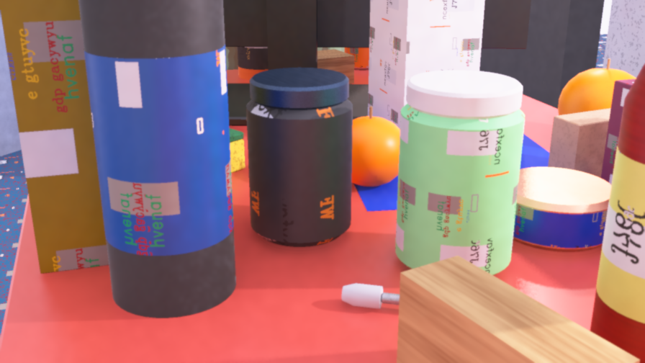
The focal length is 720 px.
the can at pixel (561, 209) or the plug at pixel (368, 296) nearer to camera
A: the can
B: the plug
B

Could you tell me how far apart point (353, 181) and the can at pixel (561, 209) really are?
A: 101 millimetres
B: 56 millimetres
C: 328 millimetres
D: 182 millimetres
D

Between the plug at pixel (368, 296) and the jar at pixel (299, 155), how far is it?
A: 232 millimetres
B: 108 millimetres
B

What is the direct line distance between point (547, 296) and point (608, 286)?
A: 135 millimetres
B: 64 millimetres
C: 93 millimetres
C

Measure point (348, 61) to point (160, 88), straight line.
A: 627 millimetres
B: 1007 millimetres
A

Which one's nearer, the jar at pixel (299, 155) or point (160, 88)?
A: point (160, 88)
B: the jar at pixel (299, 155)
A

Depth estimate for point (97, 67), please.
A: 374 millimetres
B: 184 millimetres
A

